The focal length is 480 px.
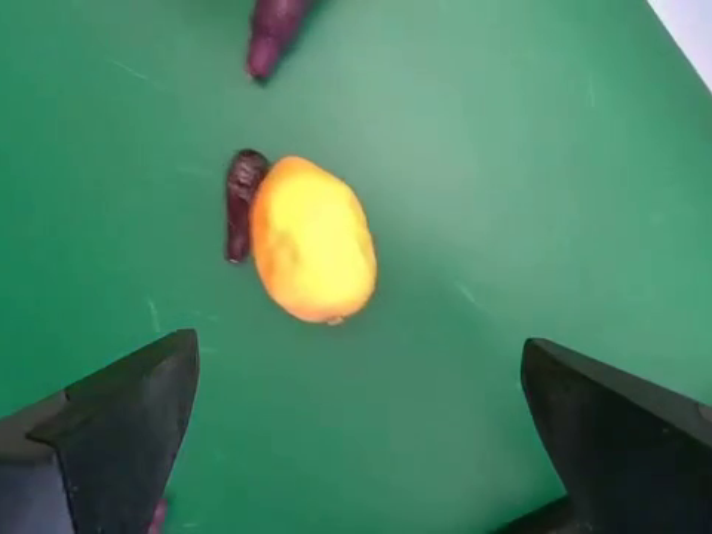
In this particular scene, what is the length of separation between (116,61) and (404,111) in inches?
6.20

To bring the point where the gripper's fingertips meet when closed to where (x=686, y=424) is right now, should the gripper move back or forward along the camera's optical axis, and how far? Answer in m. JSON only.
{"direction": "back", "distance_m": 0.039}

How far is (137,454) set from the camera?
0.07 metres

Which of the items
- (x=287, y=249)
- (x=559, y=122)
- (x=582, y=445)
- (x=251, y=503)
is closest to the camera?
(x=582, y=445)

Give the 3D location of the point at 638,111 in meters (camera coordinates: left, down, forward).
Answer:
(-0.137, -0.076, 0.244)

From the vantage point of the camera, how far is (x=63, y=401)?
6.6cm

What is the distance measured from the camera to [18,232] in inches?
10.24

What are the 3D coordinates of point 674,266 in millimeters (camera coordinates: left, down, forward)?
(-157, 0, 249)

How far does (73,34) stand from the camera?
0.25 metres

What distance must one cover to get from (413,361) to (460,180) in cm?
9.7

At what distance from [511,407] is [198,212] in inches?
7.70

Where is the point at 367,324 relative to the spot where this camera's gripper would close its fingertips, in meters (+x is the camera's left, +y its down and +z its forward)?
(-0.003, 0.011, 0.147)

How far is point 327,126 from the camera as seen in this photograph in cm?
25.0

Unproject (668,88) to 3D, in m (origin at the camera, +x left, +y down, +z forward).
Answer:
(-0.150, -0.086, 0.243)

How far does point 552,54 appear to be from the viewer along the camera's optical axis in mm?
244

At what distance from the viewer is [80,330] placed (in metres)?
0.26

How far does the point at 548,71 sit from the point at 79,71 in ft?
0.81

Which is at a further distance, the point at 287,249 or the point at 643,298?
the point at 643,298

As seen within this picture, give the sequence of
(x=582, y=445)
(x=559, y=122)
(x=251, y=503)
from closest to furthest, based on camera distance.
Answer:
(x=582, y=445)
(x=559, y=122)
(x=251, y=503)

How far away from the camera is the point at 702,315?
0.821 feet

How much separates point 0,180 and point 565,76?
1.013ft

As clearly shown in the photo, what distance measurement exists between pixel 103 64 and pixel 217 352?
6.66 inches

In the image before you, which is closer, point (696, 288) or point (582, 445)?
point (582, 445)

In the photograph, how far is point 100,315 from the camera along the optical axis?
26.2cm

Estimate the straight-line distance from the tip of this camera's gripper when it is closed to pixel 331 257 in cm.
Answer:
9.8

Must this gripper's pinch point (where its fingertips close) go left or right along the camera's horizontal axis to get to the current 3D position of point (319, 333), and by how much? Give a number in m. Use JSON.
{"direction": "left", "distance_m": 0.023}

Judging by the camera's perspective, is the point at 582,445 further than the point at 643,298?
No
